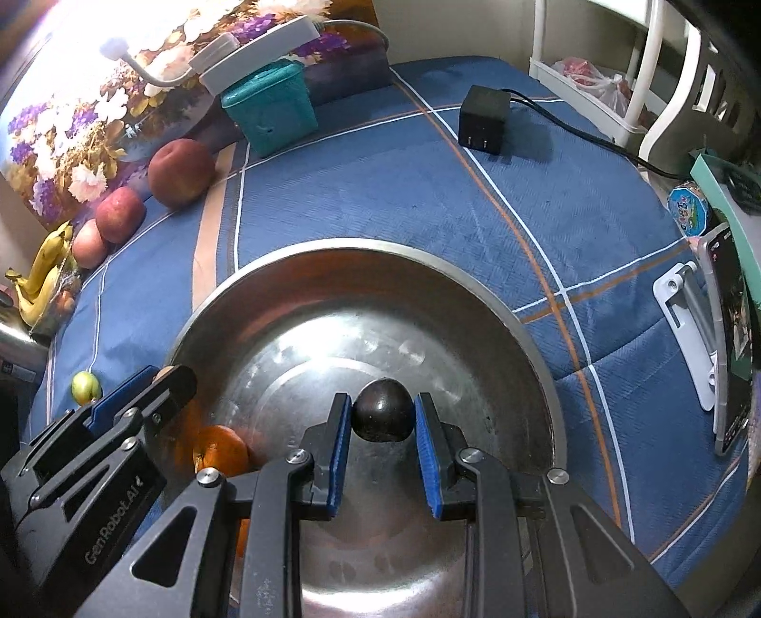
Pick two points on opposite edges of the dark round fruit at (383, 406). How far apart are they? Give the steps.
Physical span ≈ 2.8 cm
Edges: (383, 377), (383, 442)
Span in pixels = 442 - 377 = 65 px
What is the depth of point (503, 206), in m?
0.18
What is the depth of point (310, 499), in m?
0.07
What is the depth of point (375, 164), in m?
0.21
